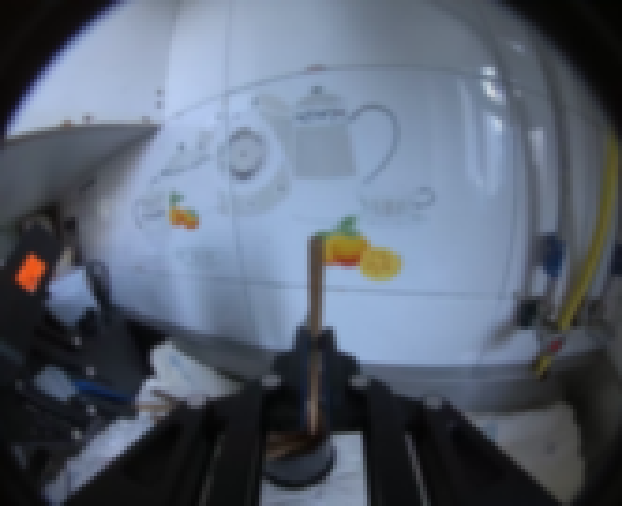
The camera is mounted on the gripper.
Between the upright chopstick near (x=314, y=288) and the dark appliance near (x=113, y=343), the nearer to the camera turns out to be the upright chopstick.
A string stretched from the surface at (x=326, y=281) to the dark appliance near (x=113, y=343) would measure 40.6 cm.
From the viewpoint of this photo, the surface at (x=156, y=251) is 35.3 cm away.
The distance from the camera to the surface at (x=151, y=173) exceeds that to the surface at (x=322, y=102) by 9.3 cm.
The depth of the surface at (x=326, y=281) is 27.9 cm.
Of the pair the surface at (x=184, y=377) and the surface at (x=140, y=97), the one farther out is the surface at (x=184, y=377).
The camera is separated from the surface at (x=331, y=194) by 24.1 cm.
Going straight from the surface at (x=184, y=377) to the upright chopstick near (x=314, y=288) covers 43.5 cm.
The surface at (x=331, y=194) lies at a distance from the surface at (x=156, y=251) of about 31.7 cm.
